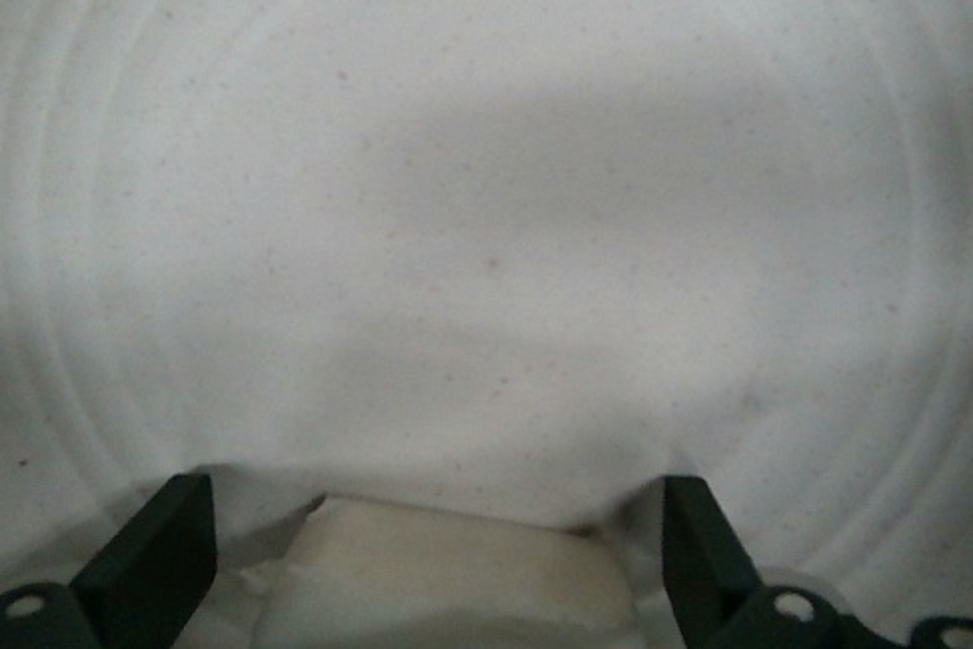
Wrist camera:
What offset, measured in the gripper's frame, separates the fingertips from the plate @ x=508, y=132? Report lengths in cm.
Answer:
1.5 cm right; 8.2 cm up; 1.5 cm back
